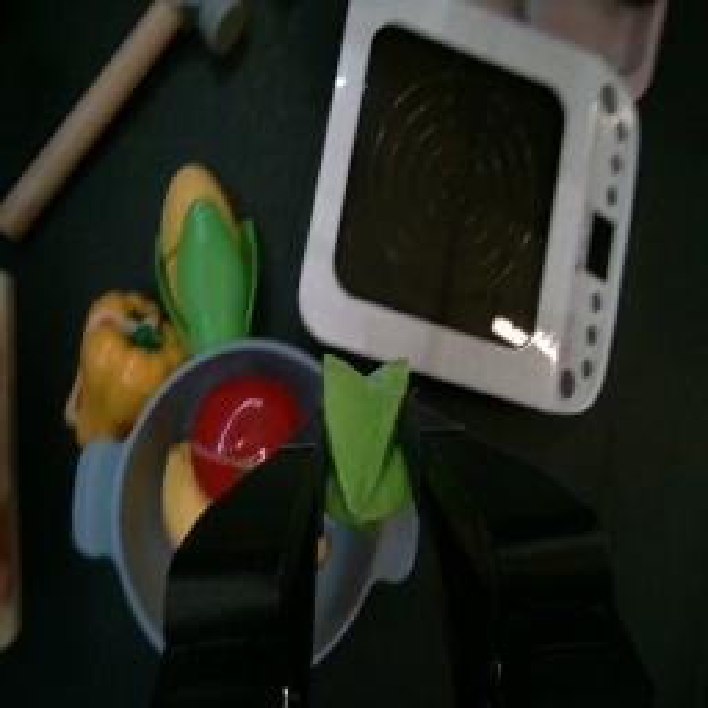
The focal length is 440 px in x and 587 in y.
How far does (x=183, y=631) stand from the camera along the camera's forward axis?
6.9 centimetres

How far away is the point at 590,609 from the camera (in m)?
0.071

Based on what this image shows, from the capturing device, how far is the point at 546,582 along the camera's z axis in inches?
2.79

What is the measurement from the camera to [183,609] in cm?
6.9

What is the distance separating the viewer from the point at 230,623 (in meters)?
0.069
